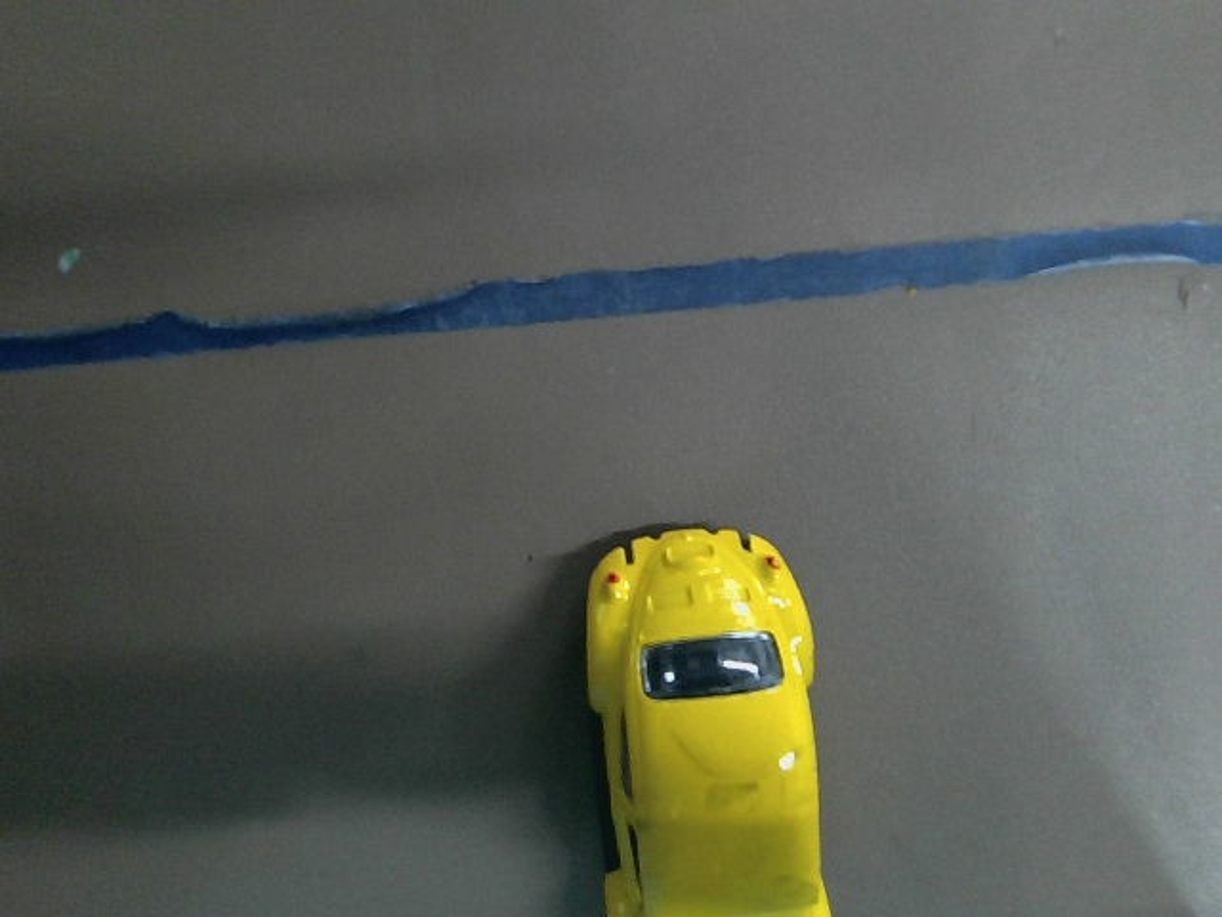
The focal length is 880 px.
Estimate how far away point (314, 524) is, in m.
0.187
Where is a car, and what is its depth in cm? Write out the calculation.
Position in the image: (697, 621)
Edge pixels: (601, 731), (811, 719)
Apparent span = sqrt((811 - 601)^2 + (731 - 719)^2) = 210 px
Actual span ≈ 4.0 cm
Distance = focal length * actual span / apparent span = 880 * 4.0 / 210 = 16.8 cm
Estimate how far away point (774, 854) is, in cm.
16.0
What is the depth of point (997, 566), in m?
0.200
